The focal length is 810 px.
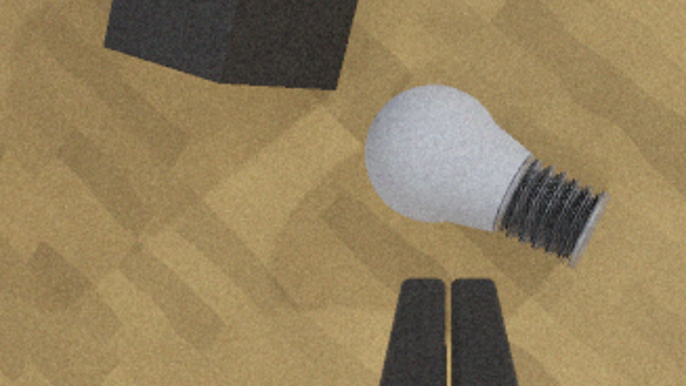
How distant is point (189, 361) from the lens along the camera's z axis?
318mm

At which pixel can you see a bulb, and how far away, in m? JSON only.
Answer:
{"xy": [475, 175], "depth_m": 0.227}

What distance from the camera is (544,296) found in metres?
0.26

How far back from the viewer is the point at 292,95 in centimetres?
28.9

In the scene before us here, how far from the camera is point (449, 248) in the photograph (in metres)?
0.27

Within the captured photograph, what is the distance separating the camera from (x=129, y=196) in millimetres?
322

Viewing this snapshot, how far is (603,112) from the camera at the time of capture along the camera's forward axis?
9.64 inches

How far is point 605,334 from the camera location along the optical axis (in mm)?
251
